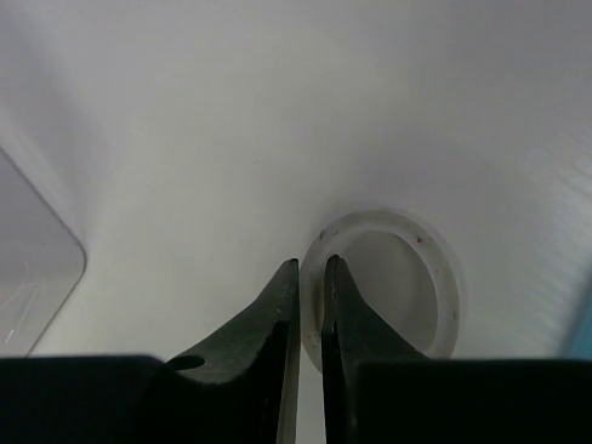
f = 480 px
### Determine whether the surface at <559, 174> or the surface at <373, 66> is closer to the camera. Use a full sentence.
Measured from the camera, the closer of the surface at <559, 174> and the surface at <373, 66> is the surface at <559, 174>.

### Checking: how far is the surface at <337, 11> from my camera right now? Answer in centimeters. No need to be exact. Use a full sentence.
The z-distance from the camera to the surface at <337, 11> is 15 centimetres.

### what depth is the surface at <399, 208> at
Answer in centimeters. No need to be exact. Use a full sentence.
The scene depth at the surface at <399, 208> is 14 centimetres.

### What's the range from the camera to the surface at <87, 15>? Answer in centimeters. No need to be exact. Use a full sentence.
The camera sees the surface at <87, 15> at a depth of 20 centimetres.

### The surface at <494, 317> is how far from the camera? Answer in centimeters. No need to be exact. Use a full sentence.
The surface at <494, 317> lies at roughly 13 centimetres from the camera.

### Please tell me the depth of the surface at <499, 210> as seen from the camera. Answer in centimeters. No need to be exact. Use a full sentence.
The estimated depth of the surface at <499, 210> from the camera is 13 centimetres.

